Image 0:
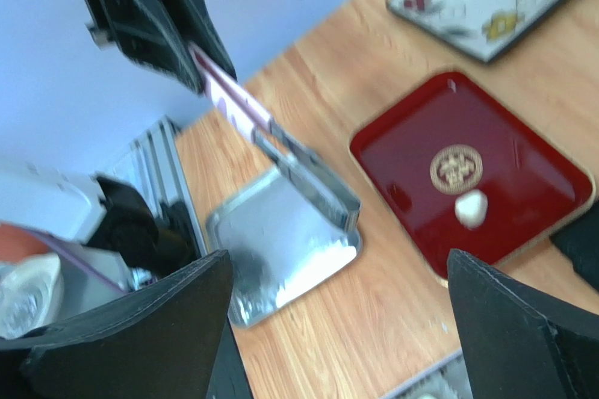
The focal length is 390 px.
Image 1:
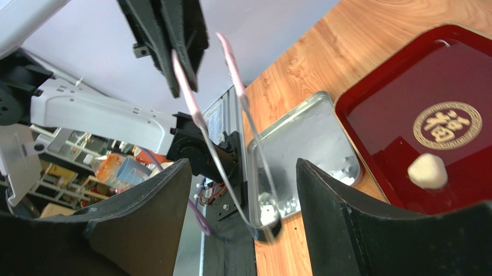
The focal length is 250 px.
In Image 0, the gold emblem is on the right.
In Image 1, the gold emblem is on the right.
